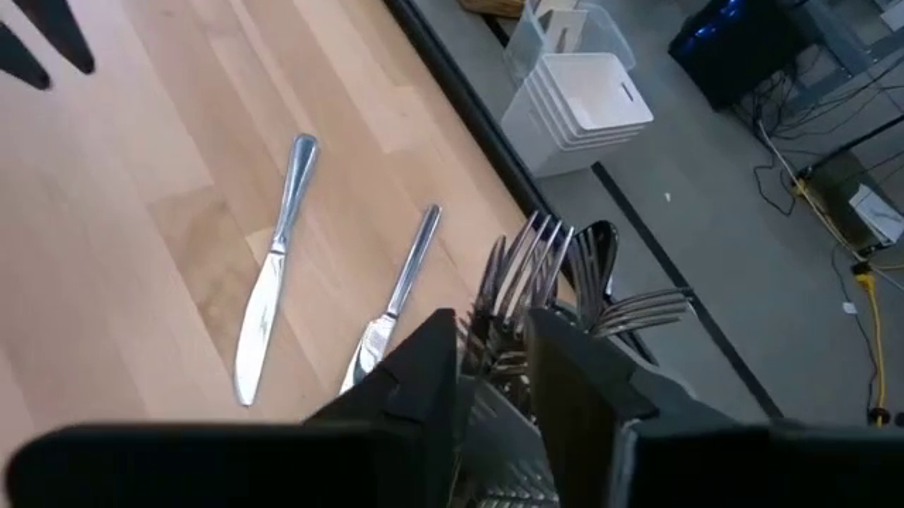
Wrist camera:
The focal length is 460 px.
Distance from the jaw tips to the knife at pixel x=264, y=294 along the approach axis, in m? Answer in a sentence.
Moving straight along its axis, the tool tip reaches the level of the knife at pixel x=264, y=294 after 0.193 m.
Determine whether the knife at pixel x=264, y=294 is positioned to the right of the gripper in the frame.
No.
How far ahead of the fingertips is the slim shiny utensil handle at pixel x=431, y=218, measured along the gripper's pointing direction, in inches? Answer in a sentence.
The approach-axis offset between the TCP and the slim shiny utensil handle at pixel x=431, y=218 is 11.4 in.
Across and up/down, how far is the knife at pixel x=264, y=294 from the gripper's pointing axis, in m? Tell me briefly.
Move the gripper 0.141 m left and 0.085 m down.
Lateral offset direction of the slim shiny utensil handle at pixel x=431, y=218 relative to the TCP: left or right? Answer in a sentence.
Compared with the jaws, the slim shiny utensil handle at pixel x=431, y=218 is off to the left.
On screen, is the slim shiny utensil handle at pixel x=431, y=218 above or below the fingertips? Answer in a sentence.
In the image, the slim shiny utensil handle at pixel x=431, y=218 is above the fingertips.
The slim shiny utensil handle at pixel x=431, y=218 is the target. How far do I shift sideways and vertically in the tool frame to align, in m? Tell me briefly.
You'd move 0.028 m left and 0.059 m down.
